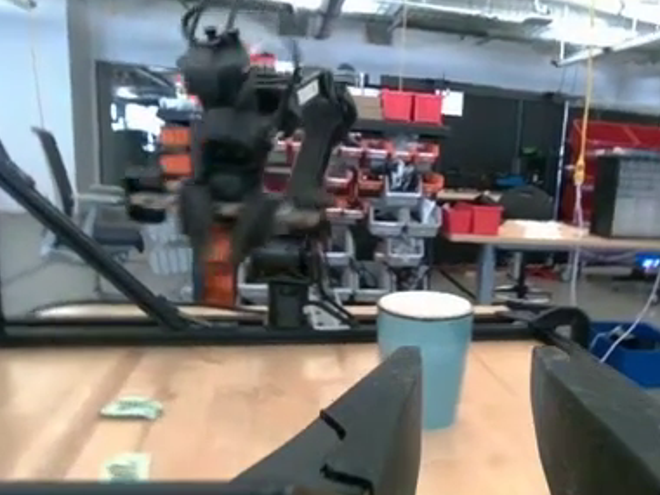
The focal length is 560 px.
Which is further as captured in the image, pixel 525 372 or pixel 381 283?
pixel 381 283

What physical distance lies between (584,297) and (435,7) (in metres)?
2.79

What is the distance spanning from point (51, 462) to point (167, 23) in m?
5.04

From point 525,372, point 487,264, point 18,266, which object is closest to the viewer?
point 525,372

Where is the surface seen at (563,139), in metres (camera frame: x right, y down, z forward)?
(1.950, -0.903, 4.477)

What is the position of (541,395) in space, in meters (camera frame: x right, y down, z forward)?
(0.036, 0.025, 0.091)

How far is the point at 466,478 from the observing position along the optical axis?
443 millimetres

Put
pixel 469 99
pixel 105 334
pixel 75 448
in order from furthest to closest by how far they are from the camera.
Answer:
pixel 469 99 → pixel 105 334 → pixel 75 448

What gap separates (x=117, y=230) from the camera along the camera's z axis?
128.93 inches

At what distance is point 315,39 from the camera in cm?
497.9

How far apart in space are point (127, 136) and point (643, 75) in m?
4.52

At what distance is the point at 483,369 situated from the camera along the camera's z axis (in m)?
0.68

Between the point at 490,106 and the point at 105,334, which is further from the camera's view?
the point at 490,106

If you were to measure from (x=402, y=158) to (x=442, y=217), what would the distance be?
0.29 m

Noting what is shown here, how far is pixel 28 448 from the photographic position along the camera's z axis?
0.50 m

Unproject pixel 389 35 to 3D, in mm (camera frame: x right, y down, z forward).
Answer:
(541, -1845, 4947)

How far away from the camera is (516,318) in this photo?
816 mm

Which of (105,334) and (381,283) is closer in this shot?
(105,334)

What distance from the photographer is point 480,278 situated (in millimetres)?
2649

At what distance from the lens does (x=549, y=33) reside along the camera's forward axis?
4.80 meters

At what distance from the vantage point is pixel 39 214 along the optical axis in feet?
2.34

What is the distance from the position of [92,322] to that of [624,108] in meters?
5.17

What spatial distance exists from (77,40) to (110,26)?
0.912 ft
